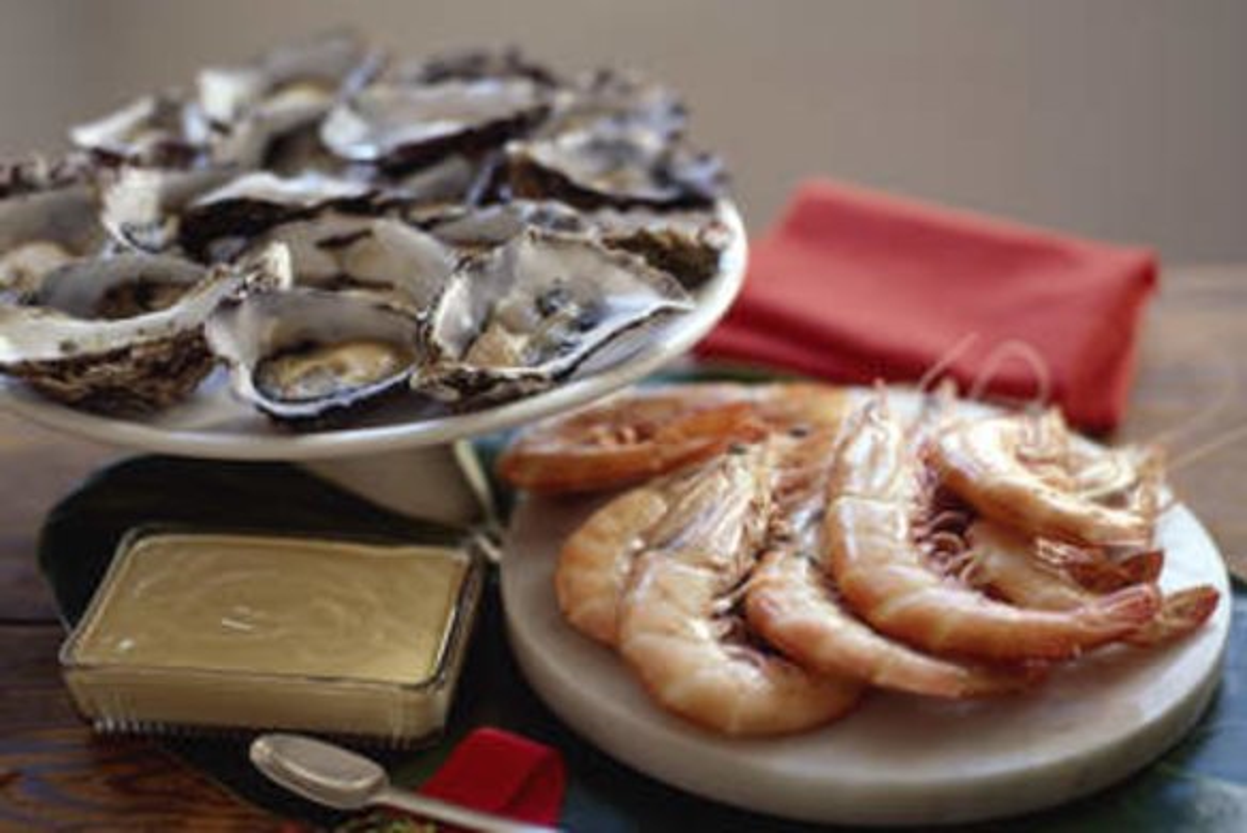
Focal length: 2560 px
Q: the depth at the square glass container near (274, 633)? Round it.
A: about 0.82 meters
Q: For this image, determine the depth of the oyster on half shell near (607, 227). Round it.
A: about 0.90 meters
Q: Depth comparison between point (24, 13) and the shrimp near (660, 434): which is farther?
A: point (24, 13)
